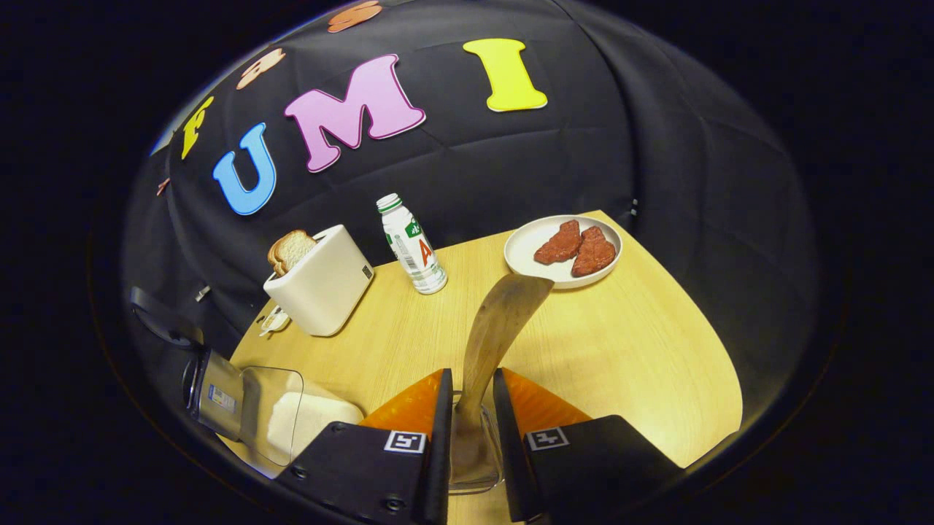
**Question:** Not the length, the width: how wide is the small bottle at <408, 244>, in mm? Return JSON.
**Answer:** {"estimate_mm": 58}

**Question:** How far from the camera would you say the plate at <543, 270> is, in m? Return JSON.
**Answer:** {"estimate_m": 0.350}

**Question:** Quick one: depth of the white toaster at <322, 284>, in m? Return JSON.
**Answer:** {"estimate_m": 0.374}

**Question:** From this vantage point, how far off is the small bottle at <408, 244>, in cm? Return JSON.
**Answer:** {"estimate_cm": 35.5}

